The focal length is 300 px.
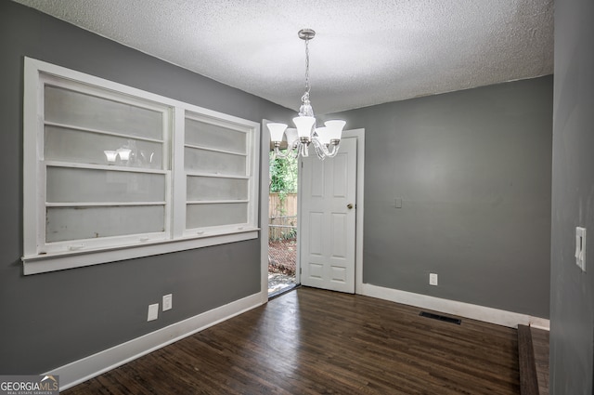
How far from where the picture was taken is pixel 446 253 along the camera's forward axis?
3.33 m

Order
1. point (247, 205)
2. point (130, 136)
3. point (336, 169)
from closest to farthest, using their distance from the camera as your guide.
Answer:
point (130, 136)
point (247, 205)
point (336, 169)

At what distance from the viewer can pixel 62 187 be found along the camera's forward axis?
203 cm

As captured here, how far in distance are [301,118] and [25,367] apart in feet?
7.52

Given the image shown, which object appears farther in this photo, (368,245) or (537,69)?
(368,245)

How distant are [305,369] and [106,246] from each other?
5.62 ft

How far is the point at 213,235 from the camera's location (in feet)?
9.72

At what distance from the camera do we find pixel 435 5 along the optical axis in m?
1.79

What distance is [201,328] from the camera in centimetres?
285

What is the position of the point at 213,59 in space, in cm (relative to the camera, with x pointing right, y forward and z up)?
(-70, 254, 116)

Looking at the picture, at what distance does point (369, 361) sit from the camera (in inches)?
91.7

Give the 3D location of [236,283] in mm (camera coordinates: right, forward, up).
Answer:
(-653, 3238, -928)

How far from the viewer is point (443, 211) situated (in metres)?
3.35

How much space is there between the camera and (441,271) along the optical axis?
3.36m

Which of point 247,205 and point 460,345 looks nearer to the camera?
point 460,345

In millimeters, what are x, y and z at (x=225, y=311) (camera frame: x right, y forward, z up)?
(-737, 3086, -1169)

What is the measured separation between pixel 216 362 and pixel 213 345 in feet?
0.91

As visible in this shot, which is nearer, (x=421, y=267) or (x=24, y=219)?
(x=24, y=219)

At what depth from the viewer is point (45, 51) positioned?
1917 millimetres

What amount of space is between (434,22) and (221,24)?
1.42 m

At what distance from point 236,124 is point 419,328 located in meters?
2.78

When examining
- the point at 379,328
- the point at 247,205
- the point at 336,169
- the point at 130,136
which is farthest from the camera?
the point at 336,169

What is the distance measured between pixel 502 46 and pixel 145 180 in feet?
9.83
